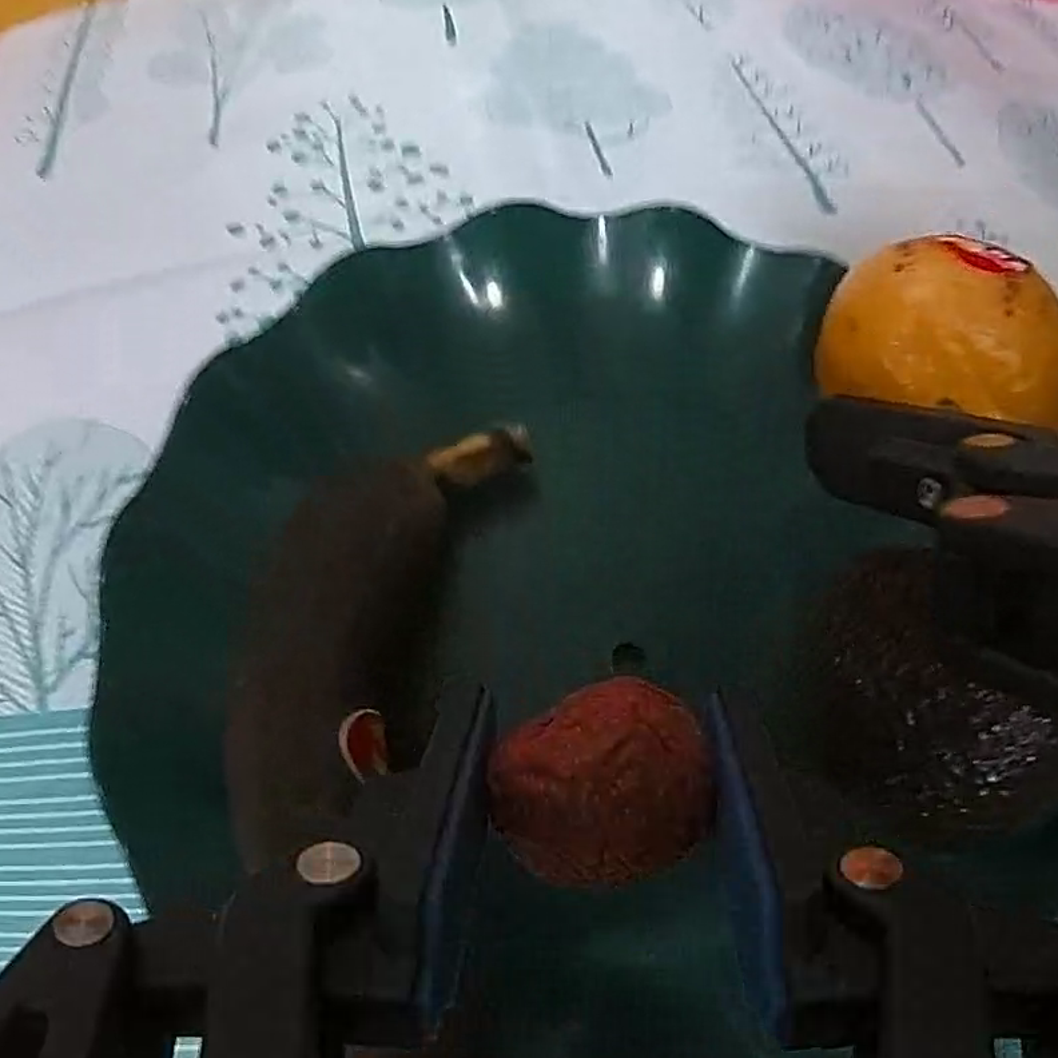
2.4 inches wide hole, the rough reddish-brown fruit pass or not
Yes.
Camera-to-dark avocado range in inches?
Approximately 5.6 inches.
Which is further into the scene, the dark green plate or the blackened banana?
The dark green plate.
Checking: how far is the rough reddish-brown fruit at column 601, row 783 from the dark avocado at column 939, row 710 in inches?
Approximately 3.0 inches.
